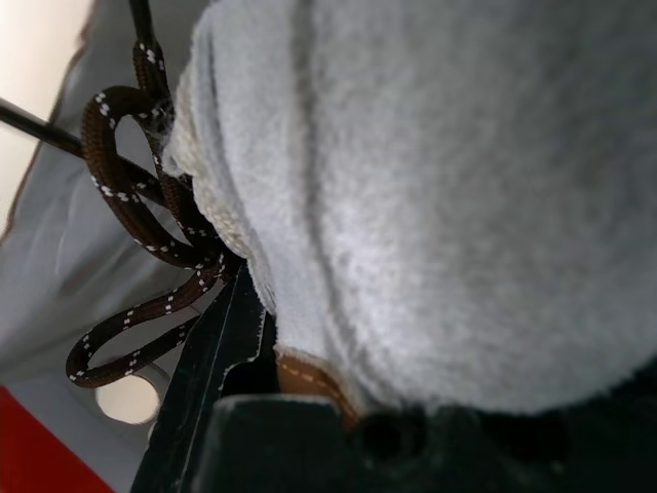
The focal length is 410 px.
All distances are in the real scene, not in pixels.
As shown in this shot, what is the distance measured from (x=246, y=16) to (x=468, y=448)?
0.07 m

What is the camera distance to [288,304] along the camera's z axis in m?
0.06

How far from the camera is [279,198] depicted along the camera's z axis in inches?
2.50

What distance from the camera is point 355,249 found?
61 millimetres

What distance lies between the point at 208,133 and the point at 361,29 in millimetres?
28

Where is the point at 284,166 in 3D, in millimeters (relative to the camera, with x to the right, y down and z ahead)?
(-6, -12, 62)

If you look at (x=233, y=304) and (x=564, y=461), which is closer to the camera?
(x=564, y=461)

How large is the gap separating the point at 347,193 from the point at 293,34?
24 millimetres

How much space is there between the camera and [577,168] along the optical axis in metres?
0.05

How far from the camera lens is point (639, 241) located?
0.167 ft

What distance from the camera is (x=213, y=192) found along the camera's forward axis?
0.222 ft

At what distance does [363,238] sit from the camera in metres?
0.06

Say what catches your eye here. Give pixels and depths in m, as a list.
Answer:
- shoe (432, 204): 0.056 m

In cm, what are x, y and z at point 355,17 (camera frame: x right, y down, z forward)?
(0.4, -3.0, 5.4)

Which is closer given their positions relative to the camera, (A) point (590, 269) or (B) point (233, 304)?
(A) point (590, 269)

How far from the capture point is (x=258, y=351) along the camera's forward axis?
65 millimetres
